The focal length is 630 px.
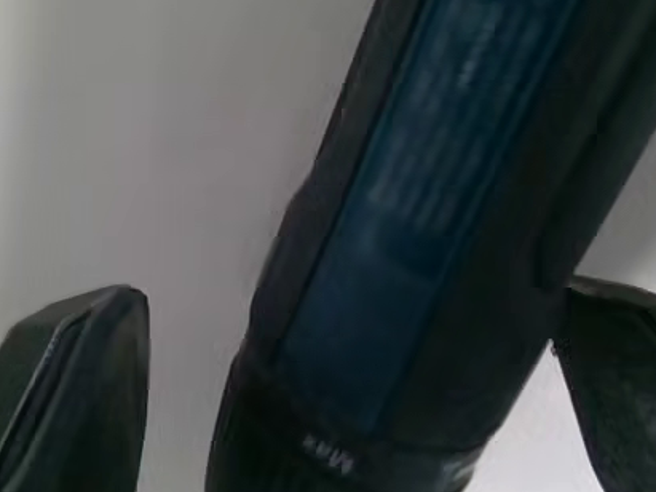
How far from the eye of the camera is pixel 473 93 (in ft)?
0.22

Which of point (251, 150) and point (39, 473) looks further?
point (251, 150)

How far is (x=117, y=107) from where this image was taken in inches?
3.88

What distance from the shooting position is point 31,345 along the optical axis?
0.07m

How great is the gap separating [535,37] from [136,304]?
0.208 ft

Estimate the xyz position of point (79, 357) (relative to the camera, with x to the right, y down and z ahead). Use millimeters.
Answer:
(-28, 13, 69)

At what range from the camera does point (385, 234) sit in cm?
7.1

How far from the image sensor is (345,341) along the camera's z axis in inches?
2.99

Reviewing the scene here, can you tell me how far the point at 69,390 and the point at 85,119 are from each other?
2.05 inches

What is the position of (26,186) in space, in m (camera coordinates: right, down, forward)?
(-0.053, -0.010, 0.106)

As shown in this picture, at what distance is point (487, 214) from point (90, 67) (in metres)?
0.07

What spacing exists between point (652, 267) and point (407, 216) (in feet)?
0.14

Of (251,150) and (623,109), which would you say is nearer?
(623,109)

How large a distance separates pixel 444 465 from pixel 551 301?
0.03m

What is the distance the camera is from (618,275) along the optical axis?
0.304ft

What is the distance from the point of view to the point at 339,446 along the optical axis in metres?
0.08

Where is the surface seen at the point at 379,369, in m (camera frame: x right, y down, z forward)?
(0.006, 0.015, 0.076)

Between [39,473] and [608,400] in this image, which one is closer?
[39,473]

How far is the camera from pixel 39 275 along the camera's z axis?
0.11m

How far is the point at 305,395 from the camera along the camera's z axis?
0.08 m

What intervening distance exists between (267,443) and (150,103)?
0.179 feet
